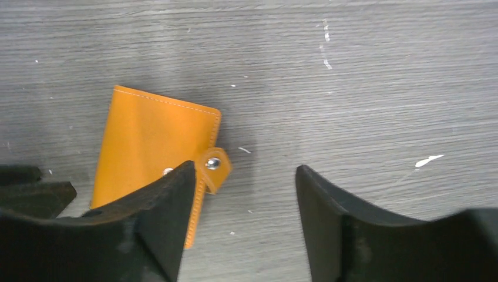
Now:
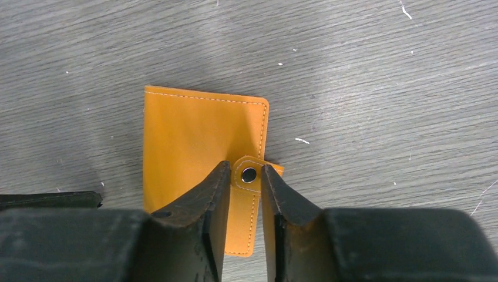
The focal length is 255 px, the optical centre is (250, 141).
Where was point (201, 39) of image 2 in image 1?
[170, 55]
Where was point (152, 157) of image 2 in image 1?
[111, 149]
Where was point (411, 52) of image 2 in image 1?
[329, 92]
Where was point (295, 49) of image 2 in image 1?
[246, 76]
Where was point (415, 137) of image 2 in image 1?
[330, 156]
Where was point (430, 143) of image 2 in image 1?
[340, 162]
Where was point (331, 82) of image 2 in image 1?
[271, 106]
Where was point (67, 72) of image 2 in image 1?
[36, 61]
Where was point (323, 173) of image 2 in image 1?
[259, 179]
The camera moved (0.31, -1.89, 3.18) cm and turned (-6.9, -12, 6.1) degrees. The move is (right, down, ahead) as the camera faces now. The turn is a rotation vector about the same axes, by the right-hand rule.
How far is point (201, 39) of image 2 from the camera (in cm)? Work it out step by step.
In image 1: (170, 55)
Lens distortion: small
Corrected for the turn = (170, 55) rotated by (6.9, 12, -6.1) degrees = (213, 31)
Shift in x = 213 - 201 = 12 px
Pixels from centre = 213 - 250 = -37 px
Depth = (focal length · move right - pixels from centre · move ahead) / shift = (255 · 0.31 - (-37) · 3.18) / 12 = (79.05 - (-117.66)) / 12 = 196.71 / 12 = 16.4 cm
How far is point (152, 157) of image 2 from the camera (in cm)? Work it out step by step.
In image 1: (111, 149)
Lens distortion: small
Corrected for the turn = (111, 149) rotated by (6.9, 12, -6.1) degrees = (174, 130)
Shift in y = 130 - 157 = -27 px
Pixels from centre = 130 - 141 = -11 px
Depth = (focal length · move down - pixels from centre · move ahead) / shift = (255 · (-1.89) - (-11) · 3.18) / (-27) = (-481.95 - (-34.98)) / (-27) = -446.97 / (-27) = 16.6 cm
